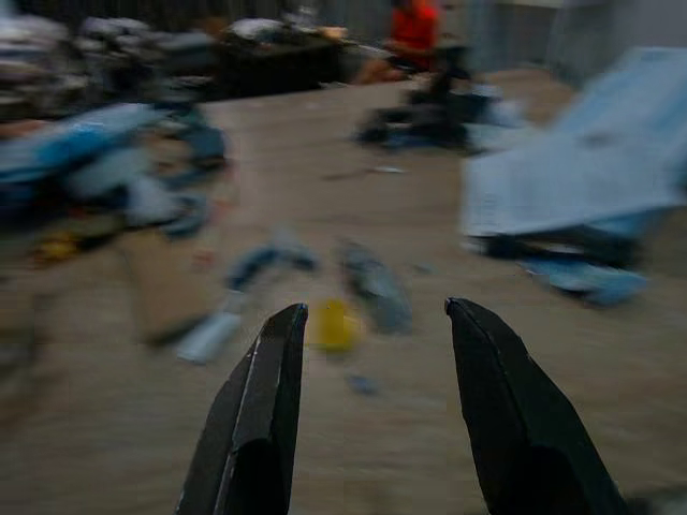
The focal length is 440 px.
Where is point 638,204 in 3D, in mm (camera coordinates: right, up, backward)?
(202, 33, -299)

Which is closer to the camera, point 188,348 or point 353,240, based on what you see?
point 188,348

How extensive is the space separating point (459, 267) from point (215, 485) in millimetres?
260

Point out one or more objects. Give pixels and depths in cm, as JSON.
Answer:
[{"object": "small yellow scrap", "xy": [335, 325], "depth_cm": 25.8}]

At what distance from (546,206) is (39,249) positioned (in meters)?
0.42

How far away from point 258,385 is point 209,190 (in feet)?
1.27

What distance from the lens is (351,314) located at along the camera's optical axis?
265mm

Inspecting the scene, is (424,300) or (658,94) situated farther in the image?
(658,94)

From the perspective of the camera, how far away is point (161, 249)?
0.35 m

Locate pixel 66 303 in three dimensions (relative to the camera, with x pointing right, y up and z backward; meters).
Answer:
(-0.198, -0.036, -0.313)

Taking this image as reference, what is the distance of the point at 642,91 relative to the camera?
36.7cm

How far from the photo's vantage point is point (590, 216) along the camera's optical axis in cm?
31.3

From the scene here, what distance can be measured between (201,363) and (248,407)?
199mm

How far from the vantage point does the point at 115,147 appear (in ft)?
1.36

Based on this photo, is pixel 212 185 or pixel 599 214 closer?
pixel 599 214

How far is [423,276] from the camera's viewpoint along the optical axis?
0.966 ft

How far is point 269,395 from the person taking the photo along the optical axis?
0.07 meters

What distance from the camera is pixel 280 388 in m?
0.08
